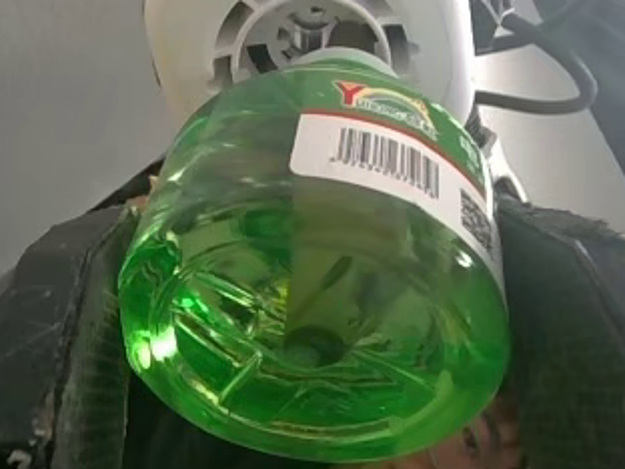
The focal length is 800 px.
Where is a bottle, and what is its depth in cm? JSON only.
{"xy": [311, 291], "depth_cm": 8.5}
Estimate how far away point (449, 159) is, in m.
0.09
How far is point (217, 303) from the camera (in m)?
0.09
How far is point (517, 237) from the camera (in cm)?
8.7
